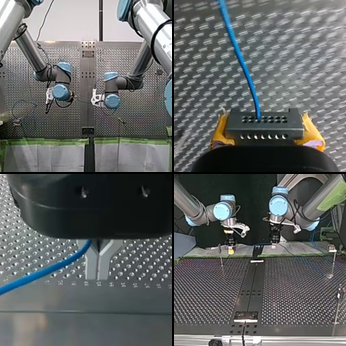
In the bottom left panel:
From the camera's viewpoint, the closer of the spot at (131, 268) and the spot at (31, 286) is the spot at (31, 286).
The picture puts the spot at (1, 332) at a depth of 33.0 cm.
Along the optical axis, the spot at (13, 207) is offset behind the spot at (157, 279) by 8.7 cm.
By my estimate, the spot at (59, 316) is 36.4 cm from the camera.
